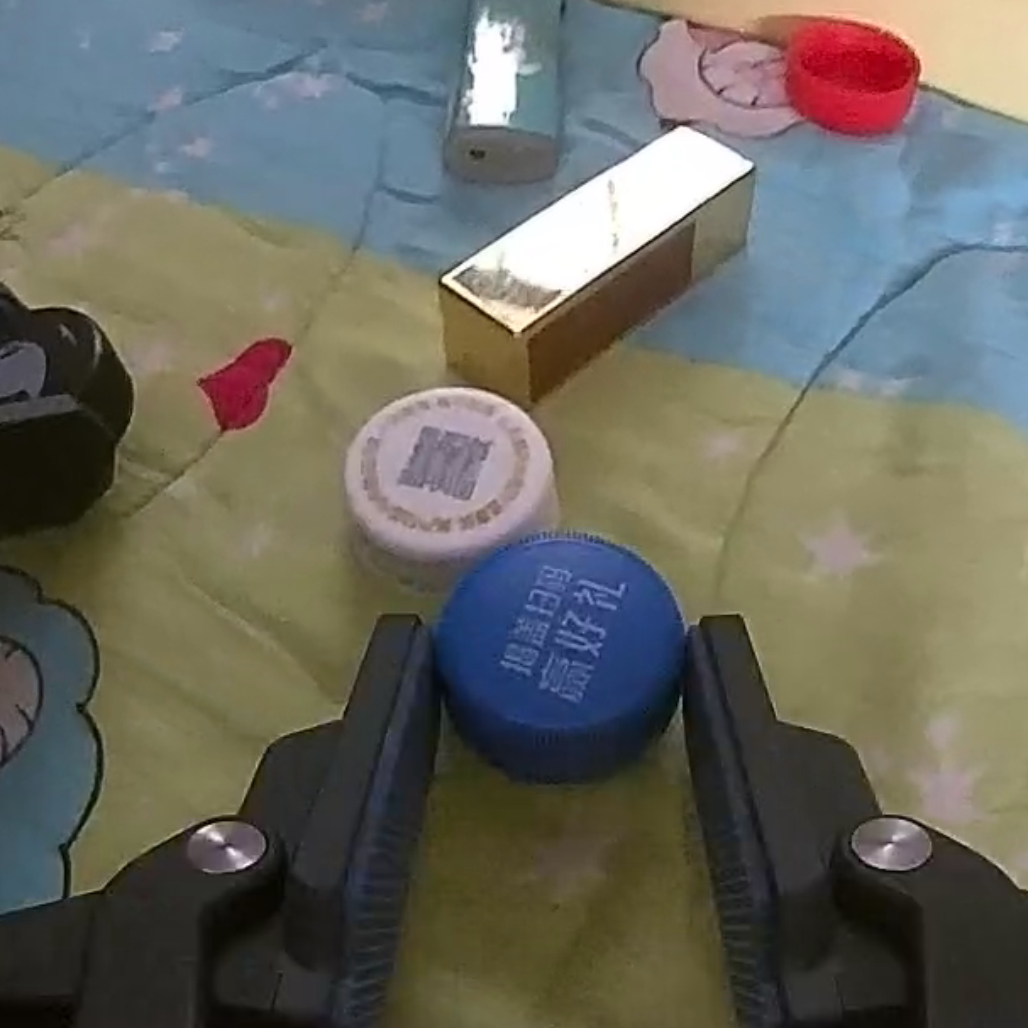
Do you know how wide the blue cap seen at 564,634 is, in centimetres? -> 2.8 cm
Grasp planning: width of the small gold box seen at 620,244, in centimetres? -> 2.4 cm
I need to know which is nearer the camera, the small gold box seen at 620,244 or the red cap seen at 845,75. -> the small gold box
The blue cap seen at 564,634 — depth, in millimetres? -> 118 mm
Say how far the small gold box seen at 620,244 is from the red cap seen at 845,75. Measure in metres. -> 0.097 m
